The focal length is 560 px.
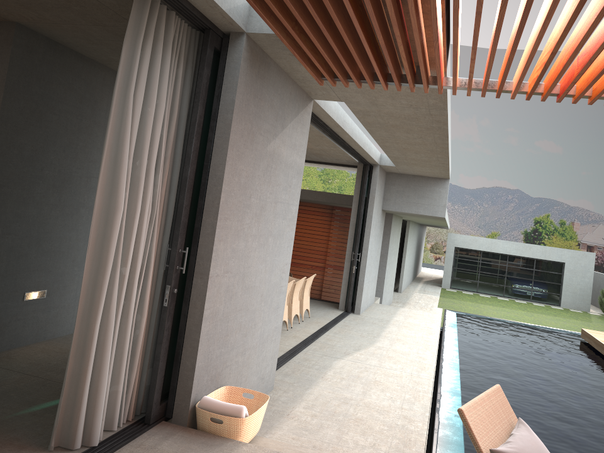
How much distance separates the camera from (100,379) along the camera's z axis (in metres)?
3.64

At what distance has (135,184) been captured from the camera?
3.75 metres

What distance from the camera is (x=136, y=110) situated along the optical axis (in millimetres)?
3625

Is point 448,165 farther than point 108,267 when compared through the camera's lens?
Yes

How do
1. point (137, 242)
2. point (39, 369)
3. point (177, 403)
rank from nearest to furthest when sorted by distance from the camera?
point (137, 242) → point (177, 403) → point (39, 369)

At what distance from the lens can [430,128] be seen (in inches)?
278

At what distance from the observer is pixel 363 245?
12179 mm

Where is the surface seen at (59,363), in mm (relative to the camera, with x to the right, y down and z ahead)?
(-2185, 1231, 5140)

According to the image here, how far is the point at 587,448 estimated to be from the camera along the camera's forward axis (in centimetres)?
590

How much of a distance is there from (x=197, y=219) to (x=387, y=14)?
2026 mm

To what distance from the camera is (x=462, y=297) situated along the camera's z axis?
24.8 meters

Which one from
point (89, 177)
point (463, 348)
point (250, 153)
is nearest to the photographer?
point (250, 153)

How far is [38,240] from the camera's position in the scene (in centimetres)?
544

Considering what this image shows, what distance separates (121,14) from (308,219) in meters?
13.2

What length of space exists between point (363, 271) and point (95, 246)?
29.7ft

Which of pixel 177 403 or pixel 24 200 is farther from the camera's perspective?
pixel 24 200

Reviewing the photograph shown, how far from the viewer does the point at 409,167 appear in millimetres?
11867

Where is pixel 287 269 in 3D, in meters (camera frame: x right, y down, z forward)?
(-0.16, 0.47, 6.20)

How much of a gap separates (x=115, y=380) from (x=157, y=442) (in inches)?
19.7

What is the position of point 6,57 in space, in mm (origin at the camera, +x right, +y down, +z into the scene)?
(-2573, -1467, 4717)

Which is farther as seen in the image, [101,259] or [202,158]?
[202,158]

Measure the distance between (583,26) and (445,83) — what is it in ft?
4.95

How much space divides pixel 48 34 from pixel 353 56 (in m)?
3.04
